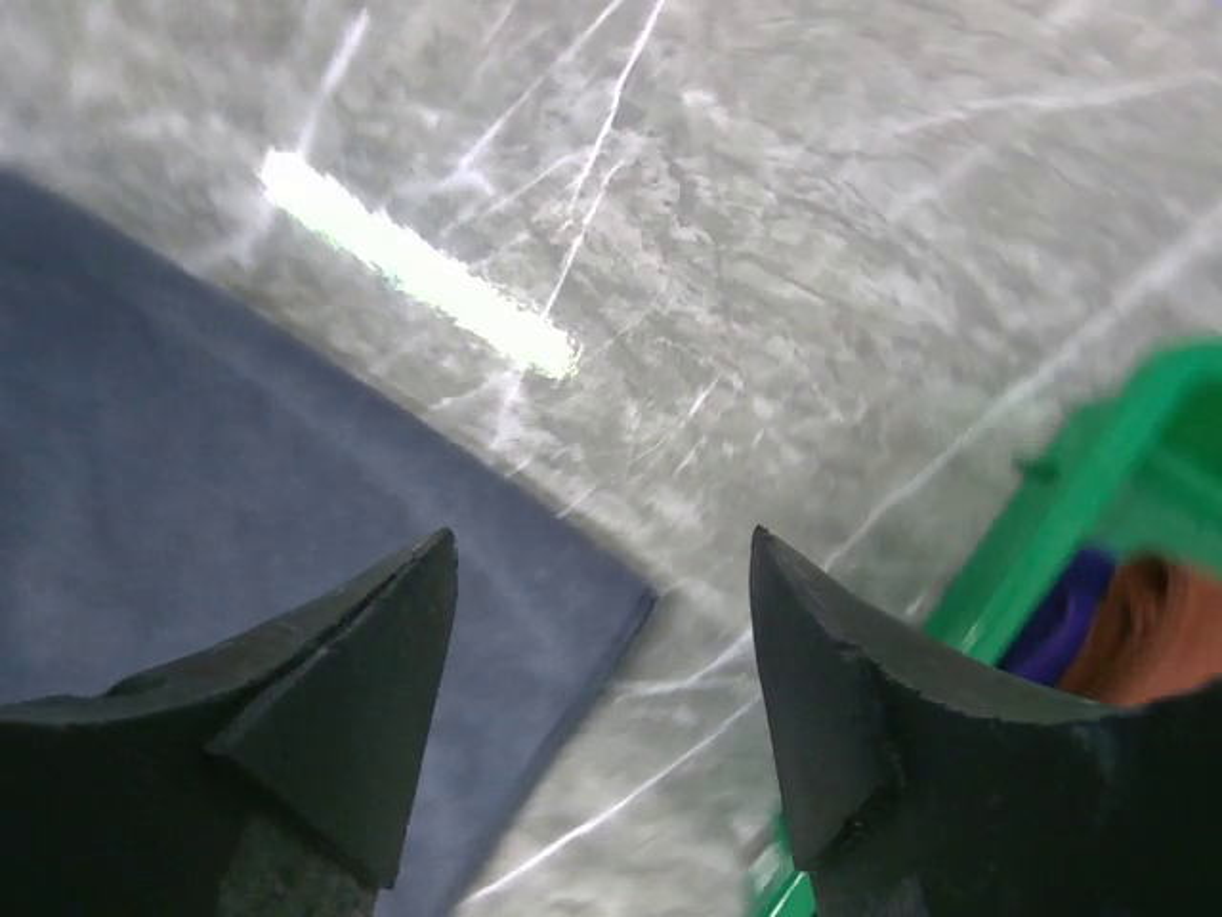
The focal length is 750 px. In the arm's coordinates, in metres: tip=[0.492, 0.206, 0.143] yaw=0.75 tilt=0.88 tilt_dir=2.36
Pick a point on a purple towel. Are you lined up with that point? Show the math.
Purple towel: pixel (1051, 640)
Going straight down, the gripper lands at: (632, 506)
Offset right in the picture ≈ 0.122 m
Offset up in the picture ≈ -0.035 m
Picture right, in the arm's axes = (cos(yaw), sin(yaw)) = (cos(0.75), sin(0.75)) = (0.732, 0.682)
Picture up, in the arm's axes = (-sin(yaw), cos(yaw)) = (-0.682, 0.732)
Move = offset right × picture right + offset up × picture up = 0.122 × (0.732, 0.682) + (-0.035) × (-0.682, 0.732) = (0.113, 0.058) m
Goal = tip + move = (0.492, 0.206) + (0.113, 0.058) = (0.605, 0.264) m
Length of the move = √(0.113² + 0.058²) = 0.127 m
Lined up (within 0.02 m)? 0.127 ≥ 0.02, so no
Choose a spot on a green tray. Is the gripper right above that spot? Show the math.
Green tray: pixel (1100, 463)
Going straight down, the gripper lands at: (632, 506)
Offset right in the picture ≈ 0.134 m
Offset up in the picture ≈ 0.016 m
Picture right, in the arm's axes = (cos(yaw), sin(yaw)) = (cos(0.75), sin(0.75)) = (0.732, 0.682)
Picture up, in the arm's axes = (-sin(yaw), cos(yaw)) = (-0.682, 0.732)
Move = offset right × picture right + offset up × picture up = 0.134 × (0.732, 0.682) + 0.016 × (-0.682, 0.732) = (0.087, 0.103) m
Goal = tip + move = (0.492, 0.206) + (0.087, 0.103) = (0.579, 0.309) m
Length of the move = √(0.087² + 0.103²) = 0.135 m
Lined up (within 0.02 m)? 0.135 ≥ 0.02, so no
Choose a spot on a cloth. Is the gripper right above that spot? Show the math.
Cloth: pixel (201, 476)
Going straight down, the gripper lands at: (632, 506)
Offset right in the picture ≈ -0.160 m
Offset up in the picture ≈ 0.011 m
Picture right, in the arm's axes = (cos(yaw), sin(yaw)) = (cos(0.75), sin(0.75)) = (0.732, 0.682)
Picture up, in the arm's axes = (-sin(yaw), cos(yaw)) = (-0.682, 0.732)
Move = offset right × picture right + offset up × picture up = -0.160 × (0.732, 0.682) + 0.011 × (-0.682, 0.732) = (-0.125, -0.101) m
Goal = tip + move = (0.492, 0.206) + (-0.125, -0.101) = (0.367, 0.105) m
Length of the move = √((-0.125)² + (-0.101)²) = 0.161 m
Lined up (within 0.02 m)? 0.161 ≥ 0.02, so no
